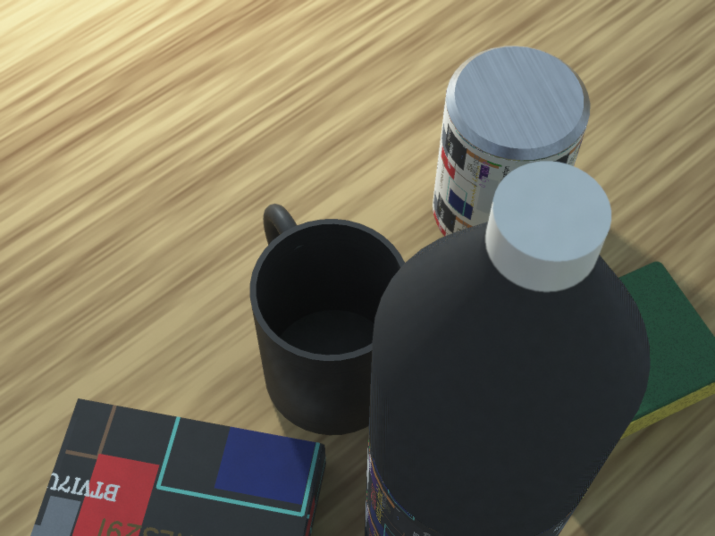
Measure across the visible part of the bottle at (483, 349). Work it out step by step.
True size ≈ 8.6 cm
Edges: (372, 345), (649, 356)
Size in the image = √((649 − 372)² + (356 − 345)²) = 277 px
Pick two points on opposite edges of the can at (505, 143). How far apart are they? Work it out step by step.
True size ≈ 7.1 cm
Edges: (441, 135), (577, 152)
Size in the image = √((577 − 441)² + (152 − 135)²) = 137 px
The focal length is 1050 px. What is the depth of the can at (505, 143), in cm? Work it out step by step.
Distance = focal length × true size ÷ size in the image = 1050 × 7.1 ÷ 137 = 54.4 cm
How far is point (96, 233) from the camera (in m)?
0.625
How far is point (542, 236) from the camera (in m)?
0.263
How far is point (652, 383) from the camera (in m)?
0.545
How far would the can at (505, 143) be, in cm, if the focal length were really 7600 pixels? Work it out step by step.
Distance = focal length × true size ÷ size in the image = 7600 × 7.1 ÷ 137 = 393.9 cm
